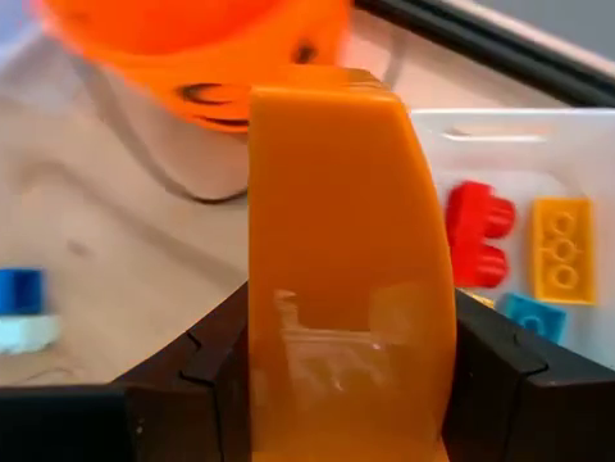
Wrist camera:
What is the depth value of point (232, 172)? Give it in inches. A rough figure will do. 13
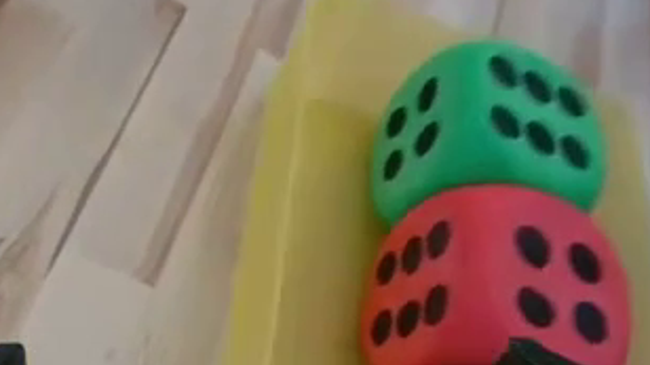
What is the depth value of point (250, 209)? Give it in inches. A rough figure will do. 13
